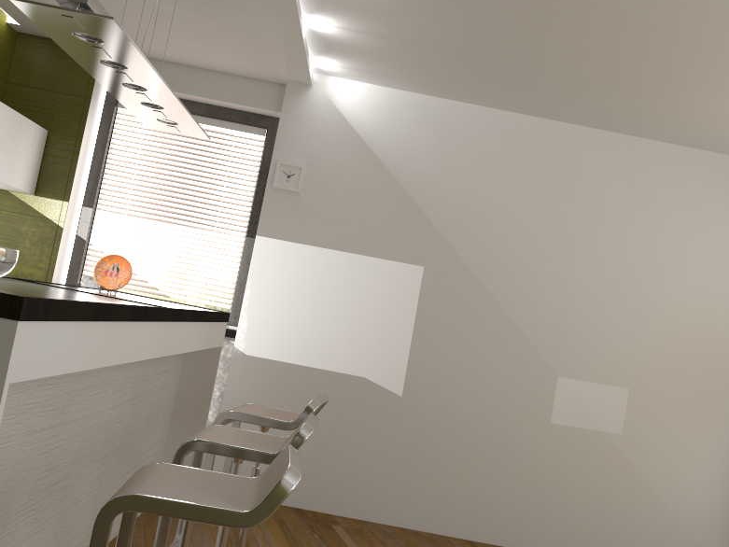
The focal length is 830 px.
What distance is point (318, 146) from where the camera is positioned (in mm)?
5355

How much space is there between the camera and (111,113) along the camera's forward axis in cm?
563

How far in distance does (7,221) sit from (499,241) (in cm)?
319

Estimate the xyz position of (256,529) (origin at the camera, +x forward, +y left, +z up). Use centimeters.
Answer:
(454, 59, -140)

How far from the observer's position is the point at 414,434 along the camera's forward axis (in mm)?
5251

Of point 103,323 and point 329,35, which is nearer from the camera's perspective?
point 103,323

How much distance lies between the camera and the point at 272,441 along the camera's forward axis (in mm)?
2985

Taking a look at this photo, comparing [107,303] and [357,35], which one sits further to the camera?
[357,35]

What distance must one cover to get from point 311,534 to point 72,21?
10.2ft

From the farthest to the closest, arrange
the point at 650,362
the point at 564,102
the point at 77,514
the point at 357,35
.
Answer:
1. the point at 650,362
2. the point at 564,102
3. the point at 357,35
4. the point at 77,514

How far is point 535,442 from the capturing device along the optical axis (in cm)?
525

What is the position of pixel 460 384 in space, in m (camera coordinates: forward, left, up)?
(5.27, -0.61, -0.71)

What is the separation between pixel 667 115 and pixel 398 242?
5.89 feet

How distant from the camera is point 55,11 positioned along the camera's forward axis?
102 inches

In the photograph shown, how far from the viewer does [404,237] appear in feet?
17.5

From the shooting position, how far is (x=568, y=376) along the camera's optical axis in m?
5.28

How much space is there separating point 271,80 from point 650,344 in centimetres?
300

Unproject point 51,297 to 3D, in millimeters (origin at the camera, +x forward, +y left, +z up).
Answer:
(2225, 834, -64)

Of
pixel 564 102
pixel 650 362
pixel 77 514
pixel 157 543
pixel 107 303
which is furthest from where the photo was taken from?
pixel 650 362

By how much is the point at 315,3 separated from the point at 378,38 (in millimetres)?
470

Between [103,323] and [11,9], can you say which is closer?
[103,323]

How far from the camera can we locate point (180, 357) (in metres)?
4.67

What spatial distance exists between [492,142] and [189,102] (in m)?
2.05
